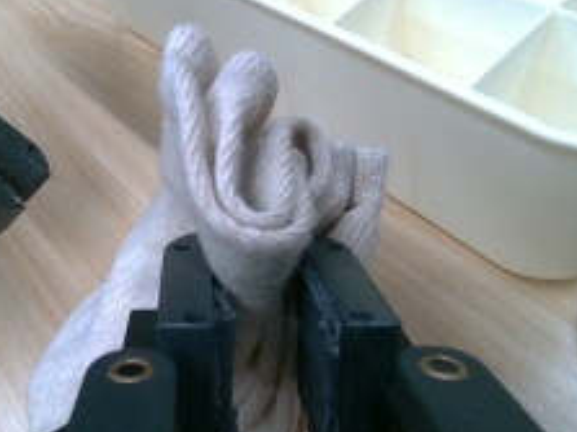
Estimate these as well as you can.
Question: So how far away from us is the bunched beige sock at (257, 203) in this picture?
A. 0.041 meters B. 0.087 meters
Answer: B. 0.087 meters

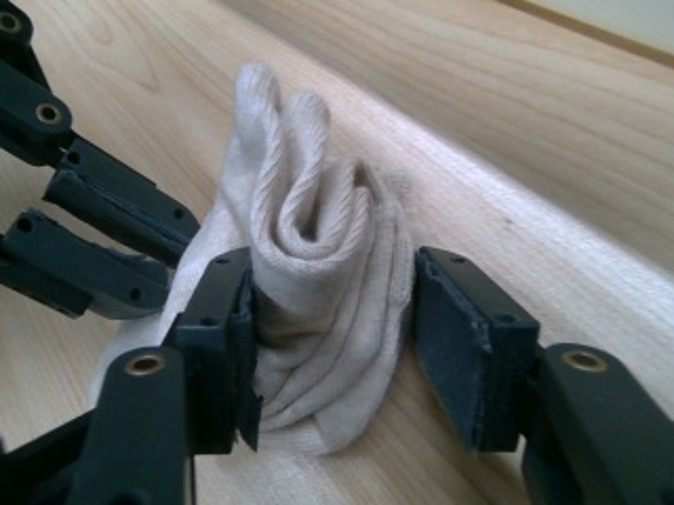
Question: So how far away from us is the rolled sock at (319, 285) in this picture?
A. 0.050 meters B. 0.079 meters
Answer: B. 0.079 meters

